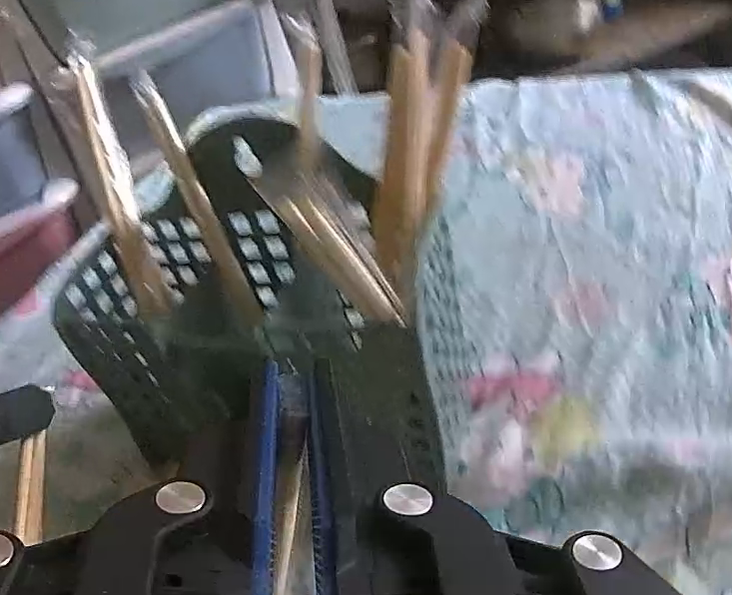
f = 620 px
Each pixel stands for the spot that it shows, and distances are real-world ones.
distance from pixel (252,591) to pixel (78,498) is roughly 29 cm
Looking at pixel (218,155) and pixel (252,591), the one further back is pixel (218,155).
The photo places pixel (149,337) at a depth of 25 cm.
